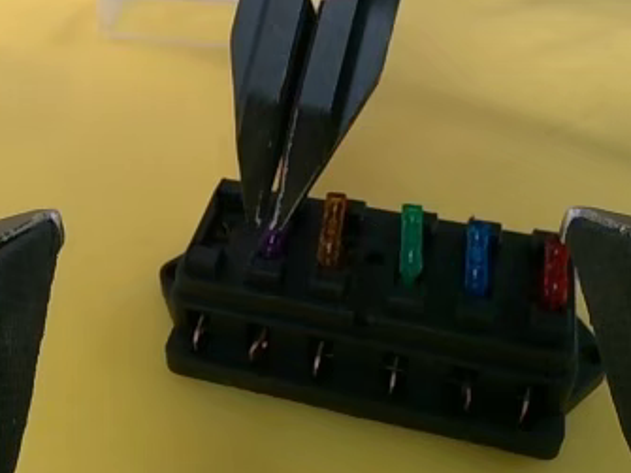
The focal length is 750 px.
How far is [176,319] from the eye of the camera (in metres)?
0.186

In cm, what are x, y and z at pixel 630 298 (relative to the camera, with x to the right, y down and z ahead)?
(3.7, 0.7, 9.2)

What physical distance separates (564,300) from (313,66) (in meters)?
0.076

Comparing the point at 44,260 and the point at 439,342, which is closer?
the point at 44,260

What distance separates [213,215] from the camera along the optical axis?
0.190 meters

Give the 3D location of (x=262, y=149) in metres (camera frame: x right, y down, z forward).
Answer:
(-0.012, -0.020, 0.168)

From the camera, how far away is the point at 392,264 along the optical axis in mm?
180

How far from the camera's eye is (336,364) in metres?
0.184

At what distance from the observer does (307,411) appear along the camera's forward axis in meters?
0.182

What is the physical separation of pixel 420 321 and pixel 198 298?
52 mm

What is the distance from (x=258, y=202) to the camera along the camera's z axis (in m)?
0.177

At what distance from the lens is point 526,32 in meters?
0.307

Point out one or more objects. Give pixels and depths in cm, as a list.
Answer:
- purple fuse [272,238]: 18.0 cm

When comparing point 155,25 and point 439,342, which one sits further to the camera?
point 155,25

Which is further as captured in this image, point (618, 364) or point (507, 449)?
point (507, 449)

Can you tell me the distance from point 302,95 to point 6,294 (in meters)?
0.090

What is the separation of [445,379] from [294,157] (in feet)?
0.207

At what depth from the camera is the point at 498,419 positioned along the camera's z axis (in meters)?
0.177
